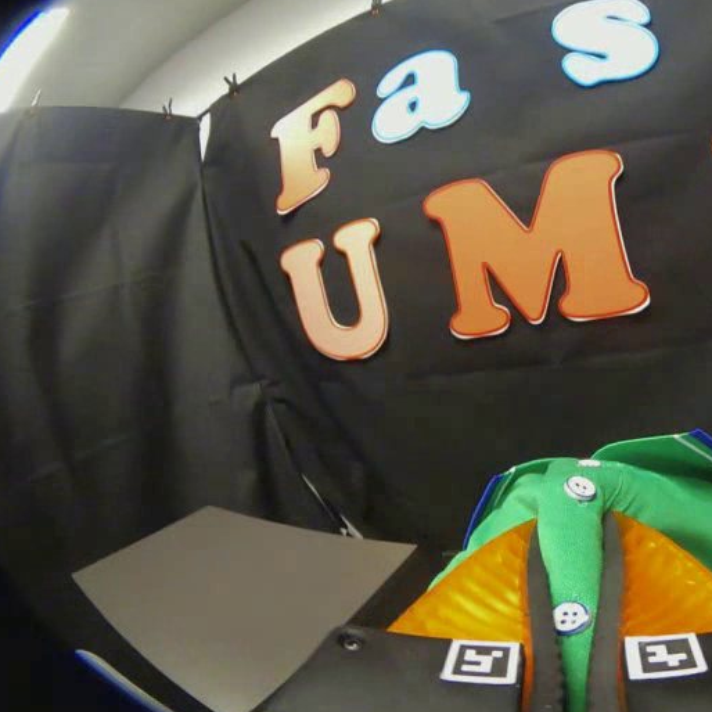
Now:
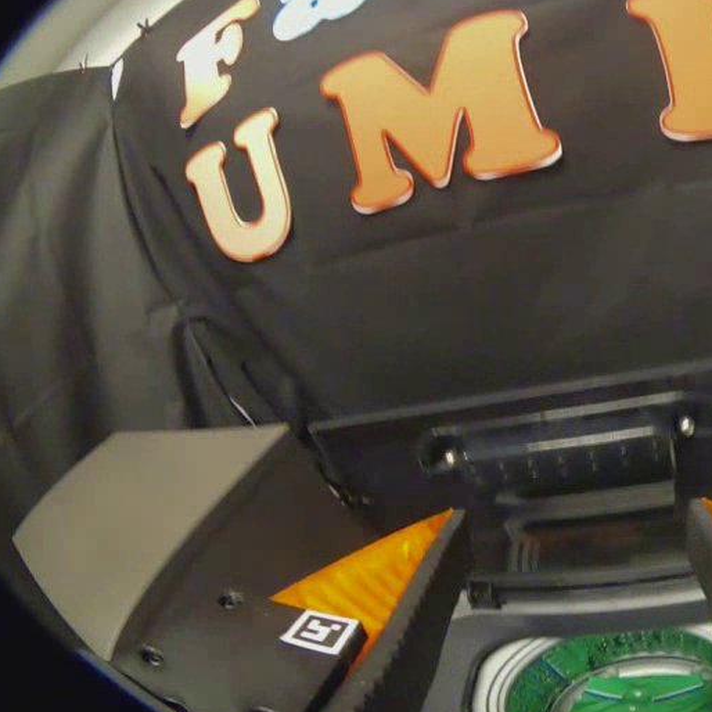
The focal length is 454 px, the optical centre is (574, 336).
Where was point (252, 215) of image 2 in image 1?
[348, 319]
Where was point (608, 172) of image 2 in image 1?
[689, 319]
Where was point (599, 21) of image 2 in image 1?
[687, 164]
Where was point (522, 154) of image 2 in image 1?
[614, 303]
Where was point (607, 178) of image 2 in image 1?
[688, 324]
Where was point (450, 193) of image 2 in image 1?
[544, 330]
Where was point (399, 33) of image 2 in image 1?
[499, 160]
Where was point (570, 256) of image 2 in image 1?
[651, 394]
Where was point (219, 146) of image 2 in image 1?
[317, 243]
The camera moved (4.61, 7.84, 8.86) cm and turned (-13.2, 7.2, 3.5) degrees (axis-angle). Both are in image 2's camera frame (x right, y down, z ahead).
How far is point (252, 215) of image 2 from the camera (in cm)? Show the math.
Same point in image 1: (348, 319)
Lens distortion: too large to triangulate
Estimated depth ≈ 78.7 cm
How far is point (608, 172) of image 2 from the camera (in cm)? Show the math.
Same point in image 1: (689, 319)
Lens distortion: too large to triangulate
Estimated depth ≈ 68.8 cm
